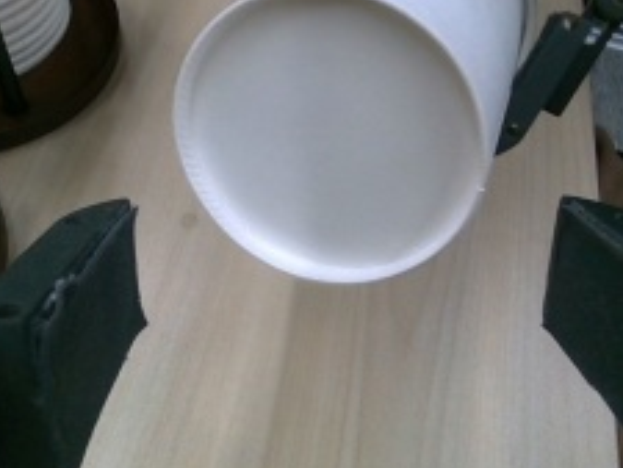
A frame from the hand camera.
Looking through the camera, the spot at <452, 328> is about 20.5 cm away.
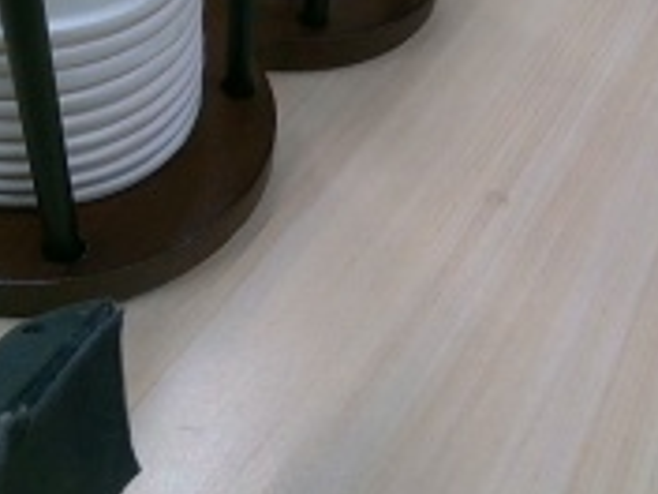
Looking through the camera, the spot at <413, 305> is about 18.5 cm away.
